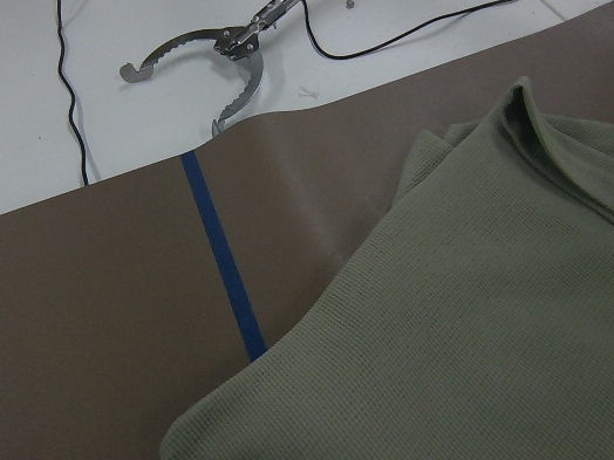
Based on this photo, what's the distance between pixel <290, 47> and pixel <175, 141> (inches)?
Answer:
6.6
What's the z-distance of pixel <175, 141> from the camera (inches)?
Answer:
20.1
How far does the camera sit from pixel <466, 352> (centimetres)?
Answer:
27.6
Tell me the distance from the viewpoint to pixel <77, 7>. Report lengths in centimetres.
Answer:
64.8
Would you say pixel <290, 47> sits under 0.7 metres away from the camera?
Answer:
yes
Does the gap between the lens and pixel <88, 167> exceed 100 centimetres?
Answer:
no
